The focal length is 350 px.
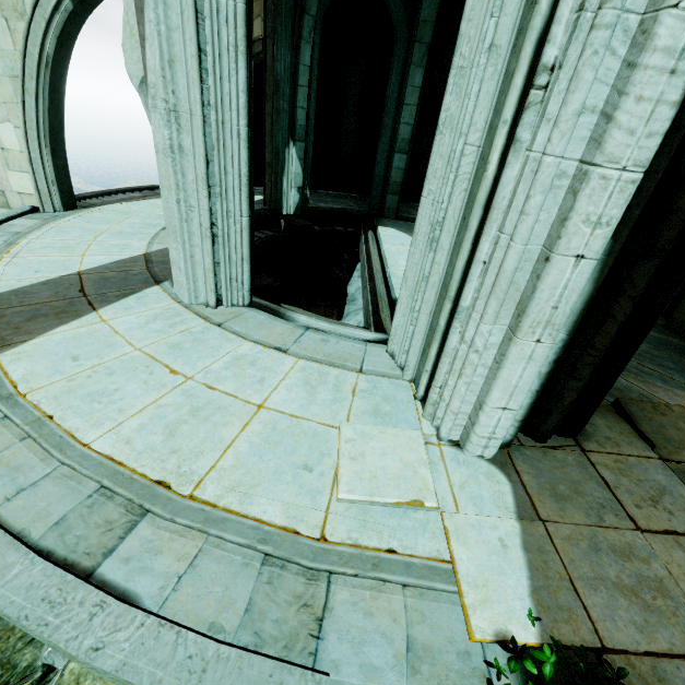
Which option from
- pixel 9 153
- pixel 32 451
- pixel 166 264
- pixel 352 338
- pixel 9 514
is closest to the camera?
pixel 9 514

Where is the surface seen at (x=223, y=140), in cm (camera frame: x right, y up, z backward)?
(-135, 229, -398)

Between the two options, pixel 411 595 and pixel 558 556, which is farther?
pixel 558 556

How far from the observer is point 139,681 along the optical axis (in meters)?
1.64

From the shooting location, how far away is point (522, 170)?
7.51 ft

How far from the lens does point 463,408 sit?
315cm

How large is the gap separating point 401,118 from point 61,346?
10.5 metres

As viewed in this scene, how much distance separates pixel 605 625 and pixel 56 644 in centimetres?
308

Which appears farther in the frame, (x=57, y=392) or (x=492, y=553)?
(x=57, y=392)

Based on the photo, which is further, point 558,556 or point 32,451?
point 32,451

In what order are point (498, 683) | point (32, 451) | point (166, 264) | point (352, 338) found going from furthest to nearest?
point (166, 264) → point (352, 338) → point (32, 451) → point (498, 683)

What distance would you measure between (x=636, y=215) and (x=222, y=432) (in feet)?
11.3

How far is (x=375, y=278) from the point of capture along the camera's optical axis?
24.4 feet

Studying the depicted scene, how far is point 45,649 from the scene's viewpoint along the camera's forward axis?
2.32 metres

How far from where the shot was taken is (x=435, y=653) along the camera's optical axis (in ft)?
6.38

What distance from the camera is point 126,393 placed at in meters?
3.34

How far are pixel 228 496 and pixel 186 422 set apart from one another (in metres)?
0.90

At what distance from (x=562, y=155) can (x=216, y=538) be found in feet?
10.6

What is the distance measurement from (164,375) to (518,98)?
12.6ft

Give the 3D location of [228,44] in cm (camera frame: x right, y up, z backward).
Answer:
(-116, 303, -357)

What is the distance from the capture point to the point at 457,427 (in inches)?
129

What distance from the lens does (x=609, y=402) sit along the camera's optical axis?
13.8 feet

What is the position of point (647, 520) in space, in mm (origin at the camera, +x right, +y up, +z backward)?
(2466, -1443, -2831)
